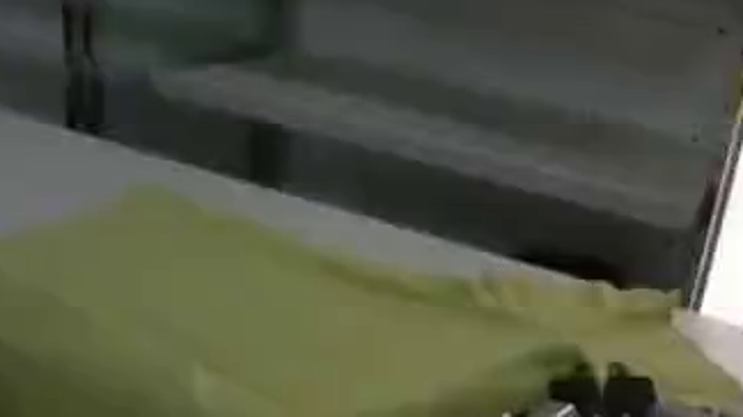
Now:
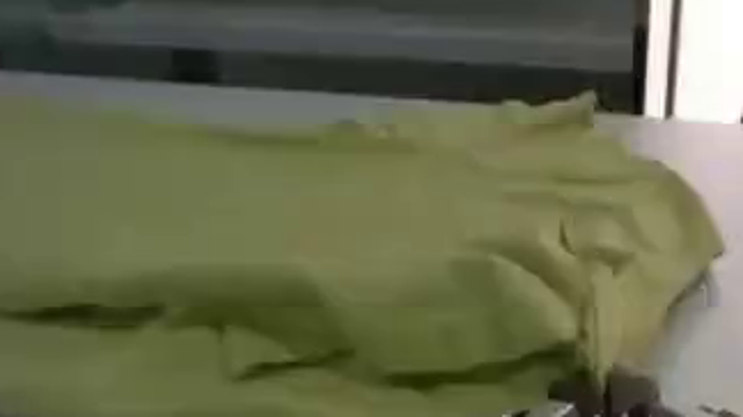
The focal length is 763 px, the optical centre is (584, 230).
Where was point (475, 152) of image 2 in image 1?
[570, 336]
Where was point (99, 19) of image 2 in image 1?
[201, 80]
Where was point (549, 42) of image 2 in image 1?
[616, 188]
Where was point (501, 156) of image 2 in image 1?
[592, 345]
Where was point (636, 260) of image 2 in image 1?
out of view
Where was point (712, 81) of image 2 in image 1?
out of view
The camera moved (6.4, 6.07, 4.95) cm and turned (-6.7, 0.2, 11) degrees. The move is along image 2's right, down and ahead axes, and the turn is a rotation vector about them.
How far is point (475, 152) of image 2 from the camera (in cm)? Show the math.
Match in image 1: (570, 336)
Lens distortion: small
Corrected for the turn = (570, 336) rotated by (6.7, -0.2, -11) degrees = (579, 248)
Parallax in x = 579 − 475 = 104 px
Pixels from centre = 579 − 584 = -5 px
Depth = (focal length × move right − pixels from centre × move ahead) / parallax = (763 × 6.4 − (-5) × 4.95) / 104 = (4883.2 − (-24.75)) / 104 = 4907.95 / 104 = 47.2 cm
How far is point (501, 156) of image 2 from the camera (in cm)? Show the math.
Match in image 1: (592, 345)
Lens distortion: small
Corrected for the turn = (592, 345) rotated by (6.7, -0.2, -11) degrees = (602, 252)
Parallax in x = 602 − 501 = 101 px
Pixels from centre = 602 − 584 = 18 px
Depth = (focal length × move right − pixels from centre × move ahead) / parallax = (763 × 6.4 − 18 × 4.95) / 101 = (4883.2 − 89.1) / 101 = 4794.1 / 101 = 47.5 cm
